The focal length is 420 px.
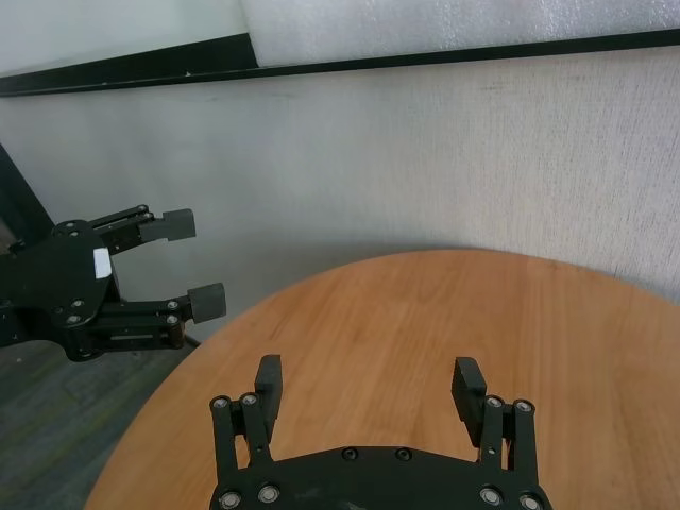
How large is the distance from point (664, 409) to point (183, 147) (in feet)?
2.829

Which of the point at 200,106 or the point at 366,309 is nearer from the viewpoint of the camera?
the point at 366,309

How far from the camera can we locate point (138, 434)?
418 mm

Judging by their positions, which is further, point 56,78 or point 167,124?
point 56,78

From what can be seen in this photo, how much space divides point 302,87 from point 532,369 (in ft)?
1.507

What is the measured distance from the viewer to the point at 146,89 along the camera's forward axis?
82.0cm

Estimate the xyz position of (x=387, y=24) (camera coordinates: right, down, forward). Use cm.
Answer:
(5.0, -24.6, 44.0)

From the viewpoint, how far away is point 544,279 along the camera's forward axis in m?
0.477

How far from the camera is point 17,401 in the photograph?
1.643 meters

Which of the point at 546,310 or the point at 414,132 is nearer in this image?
the point at 546,310

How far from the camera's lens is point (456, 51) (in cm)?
40.8

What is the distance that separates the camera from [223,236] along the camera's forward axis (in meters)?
0.976

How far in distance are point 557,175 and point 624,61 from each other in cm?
12.1

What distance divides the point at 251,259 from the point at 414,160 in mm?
531

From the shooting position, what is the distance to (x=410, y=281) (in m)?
0.528

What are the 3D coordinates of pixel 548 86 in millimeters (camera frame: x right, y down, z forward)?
(202, -165, 402)

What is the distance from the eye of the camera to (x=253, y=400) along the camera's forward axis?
0.476ft

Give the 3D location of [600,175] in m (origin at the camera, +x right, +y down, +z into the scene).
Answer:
(0.263, -0.082, 0.418)

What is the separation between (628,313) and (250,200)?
25.50 inches

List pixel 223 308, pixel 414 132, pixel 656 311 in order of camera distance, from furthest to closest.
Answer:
pixel 414 132
pixel 656 311
pixel 223 308

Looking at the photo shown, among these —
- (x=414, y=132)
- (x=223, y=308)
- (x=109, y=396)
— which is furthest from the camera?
(x=109, y=396)

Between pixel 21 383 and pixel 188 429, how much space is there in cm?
180.1

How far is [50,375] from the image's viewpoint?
1.727 metres
